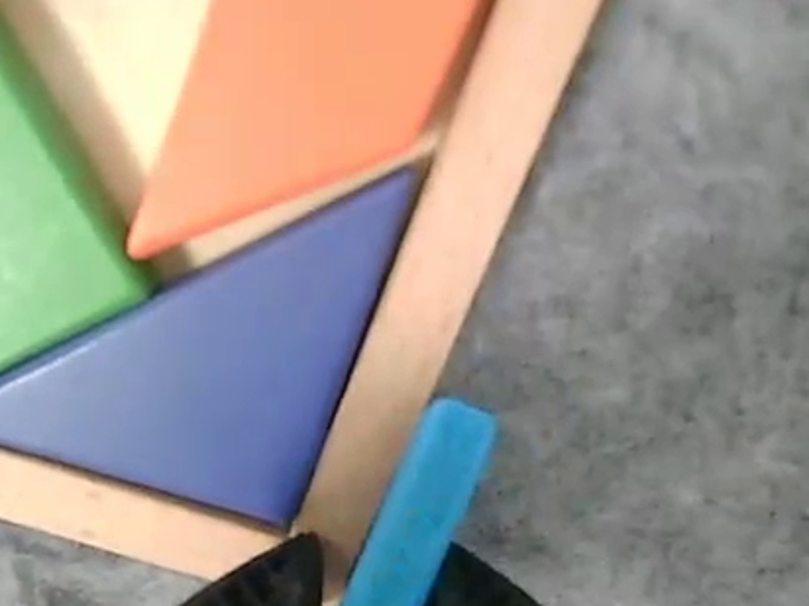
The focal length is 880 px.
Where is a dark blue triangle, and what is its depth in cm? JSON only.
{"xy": [201, 399], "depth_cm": 11.1}
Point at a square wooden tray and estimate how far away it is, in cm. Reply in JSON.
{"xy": [91, 18], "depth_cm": 9.7}
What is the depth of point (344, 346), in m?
0.11
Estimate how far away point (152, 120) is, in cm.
10.2
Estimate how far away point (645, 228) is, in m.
0.10
